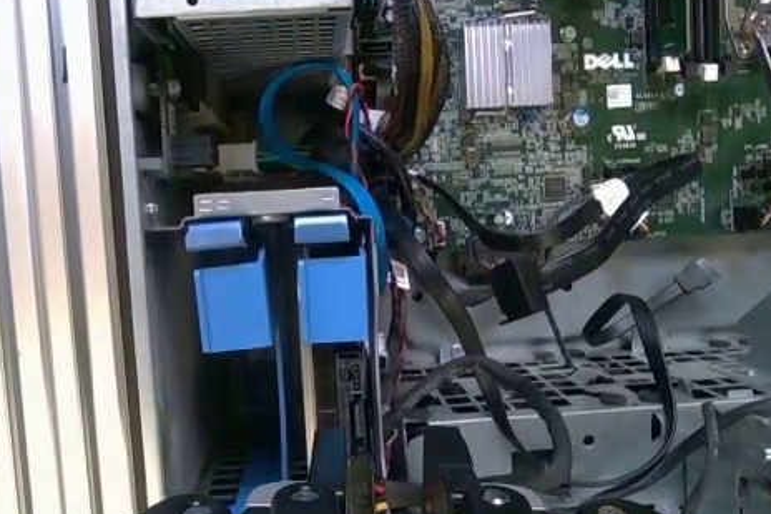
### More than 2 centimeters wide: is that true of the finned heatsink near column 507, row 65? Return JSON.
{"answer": true}

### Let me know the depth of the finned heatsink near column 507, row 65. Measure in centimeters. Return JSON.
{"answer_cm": 32.4}

